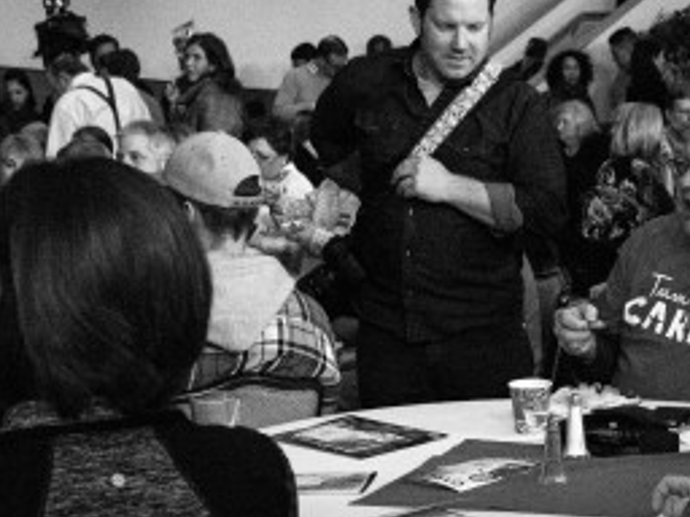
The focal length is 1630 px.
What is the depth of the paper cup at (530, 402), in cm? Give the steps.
Edges: (529, 377), (529, 435)
True size ≈ 10.5 cm
Size in the image = 435 - 377 = 58 px
Depth = focal length × true size / size in the image = 1630 × 10.5 / 58 = 295.1 cm
